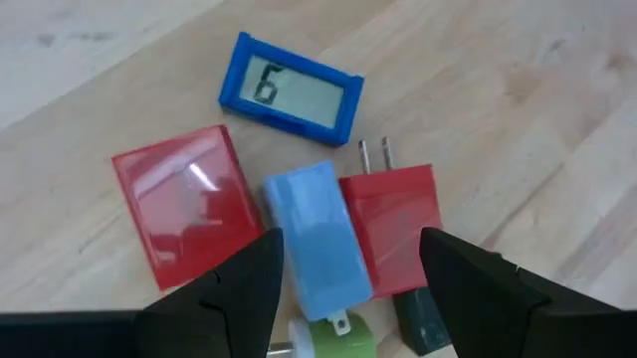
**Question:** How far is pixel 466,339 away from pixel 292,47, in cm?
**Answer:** They're about 14.5 cm apart.

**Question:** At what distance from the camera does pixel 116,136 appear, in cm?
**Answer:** It's about 14.1 cm away.

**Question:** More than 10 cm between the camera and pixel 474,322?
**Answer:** no

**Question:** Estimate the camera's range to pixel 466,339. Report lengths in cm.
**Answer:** 7.9 cm, roughly.

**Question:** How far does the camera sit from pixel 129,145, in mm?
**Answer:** The camera is 142 mm from pixel 129,145.

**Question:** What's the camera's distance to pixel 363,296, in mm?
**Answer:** Roughly 118 mm.

